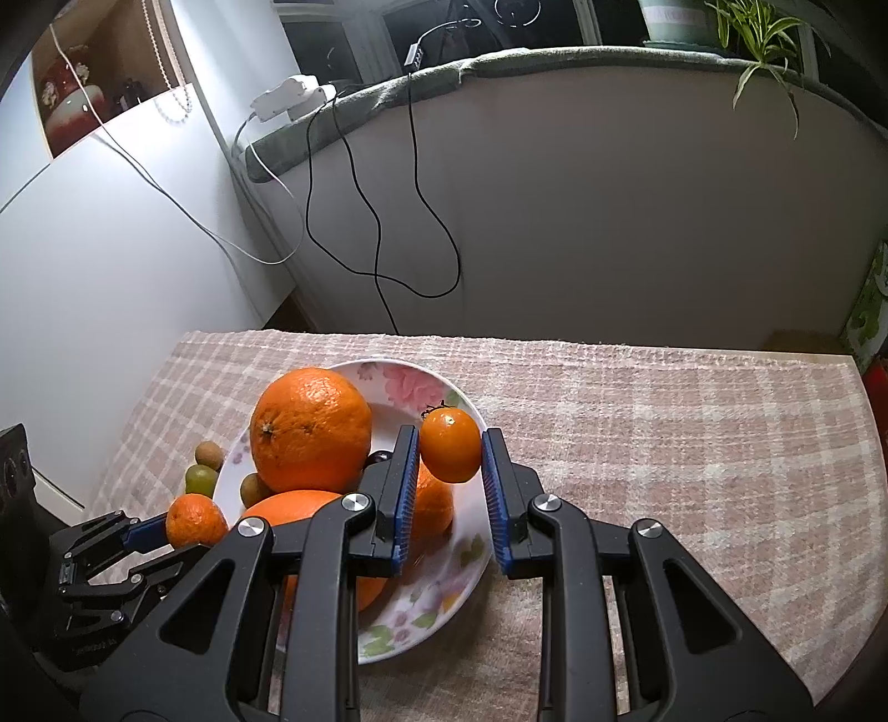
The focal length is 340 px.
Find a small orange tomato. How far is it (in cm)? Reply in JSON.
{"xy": [448, 432], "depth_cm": 11.7}
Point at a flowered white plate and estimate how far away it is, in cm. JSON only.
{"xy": [439, 577], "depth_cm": 12.4}
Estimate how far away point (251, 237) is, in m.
0.577
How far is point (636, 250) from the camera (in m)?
0.425
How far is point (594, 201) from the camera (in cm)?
39.7
